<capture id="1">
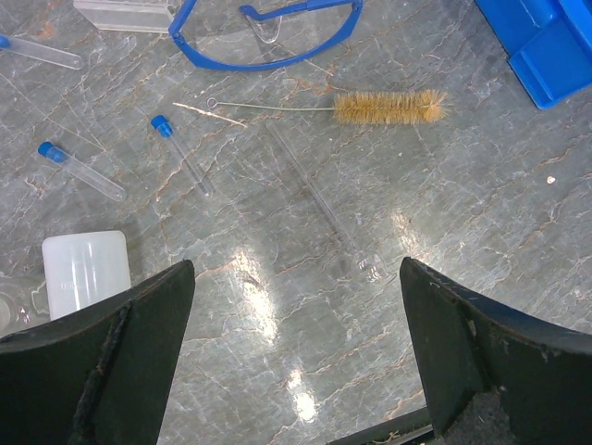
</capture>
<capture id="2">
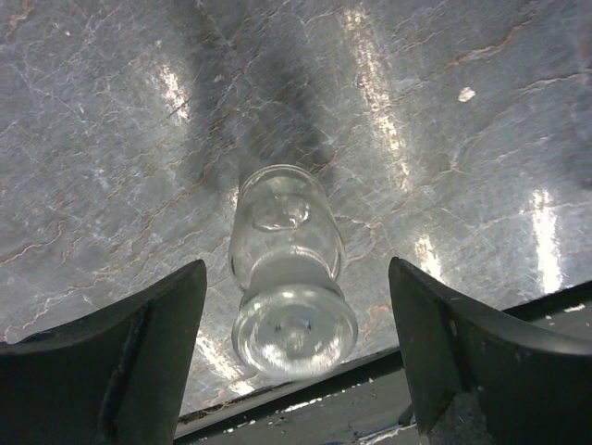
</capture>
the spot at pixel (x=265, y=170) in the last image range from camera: 18 cm
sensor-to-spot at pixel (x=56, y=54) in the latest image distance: 14 cm
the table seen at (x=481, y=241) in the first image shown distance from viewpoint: 32 cm
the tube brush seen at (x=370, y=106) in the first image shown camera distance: 30 cm
